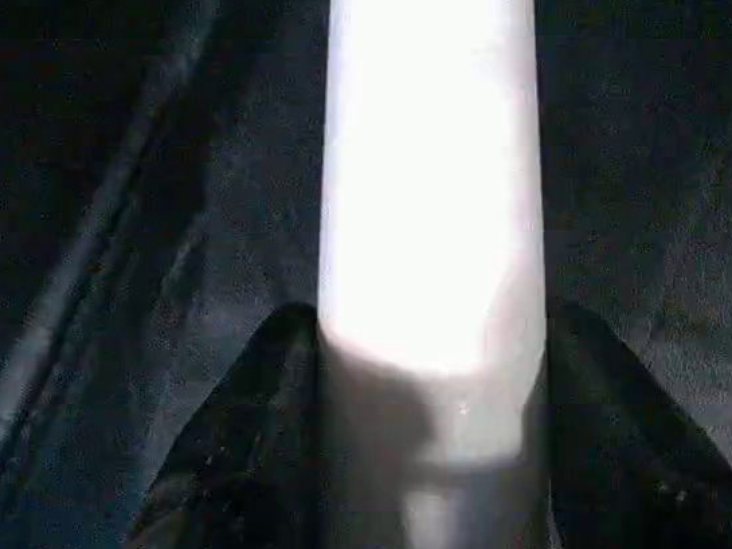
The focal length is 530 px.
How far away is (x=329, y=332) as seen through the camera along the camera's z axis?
0.086m

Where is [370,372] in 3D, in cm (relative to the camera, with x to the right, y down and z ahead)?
(0.1, 1.5, 8.1)

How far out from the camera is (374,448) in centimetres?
8.0

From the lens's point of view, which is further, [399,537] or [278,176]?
[278,176]

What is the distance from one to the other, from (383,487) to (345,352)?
0.069 ft

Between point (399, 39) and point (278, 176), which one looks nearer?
point (399, 39)

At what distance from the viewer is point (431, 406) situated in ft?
0.256

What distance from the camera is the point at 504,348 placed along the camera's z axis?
80mm

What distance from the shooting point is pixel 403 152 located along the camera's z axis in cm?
8.4

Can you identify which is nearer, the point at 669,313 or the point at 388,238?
the point at 388,238

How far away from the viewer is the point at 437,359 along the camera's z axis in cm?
7.9

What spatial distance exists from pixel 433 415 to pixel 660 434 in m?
0.030

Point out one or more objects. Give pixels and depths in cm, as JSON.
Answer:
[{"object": "leg", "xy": [431, 210], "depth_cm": 8.3}]

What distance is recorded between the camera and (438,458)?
3.03 inches

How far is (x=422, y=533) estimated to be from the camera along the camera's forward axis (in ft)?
0.249

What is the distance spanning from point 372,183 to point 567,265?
0.229 ft

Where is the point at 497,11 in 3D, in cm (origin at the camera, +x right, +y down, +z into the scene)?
(2.2, -4.4, 8.8)
